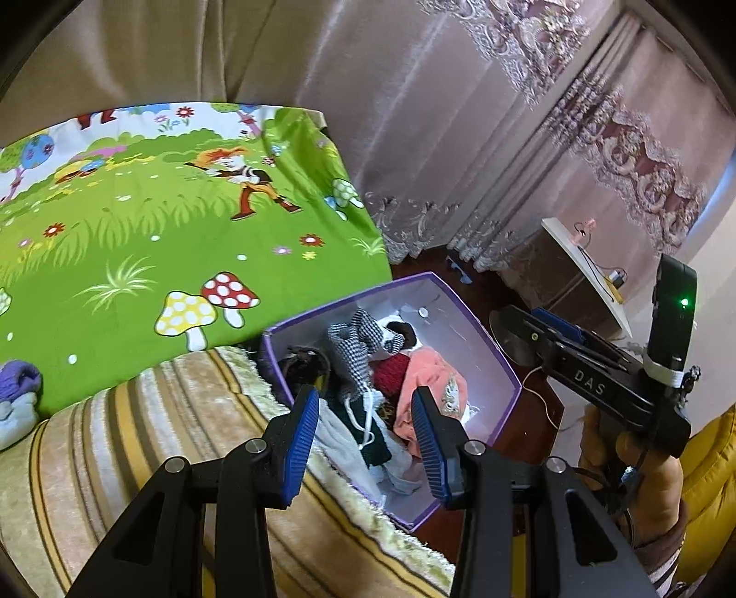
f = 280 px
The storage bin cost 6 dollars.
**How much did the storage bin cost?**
6 dollars

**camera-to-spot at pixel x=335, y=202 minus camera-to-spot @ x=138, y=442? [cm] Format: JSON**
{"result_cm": 34.2}

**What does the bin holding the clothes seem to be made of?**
It looks like plastic.

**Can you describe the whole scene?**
A black gripper with blue pads reaches over a bed with a bright cartoon-print sheet and a striped cover, beside an open bin holding clothes. A hand on the right holds another black device, and long patterned curtains hang in the background.

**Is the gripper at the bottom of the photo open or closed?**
It is open.

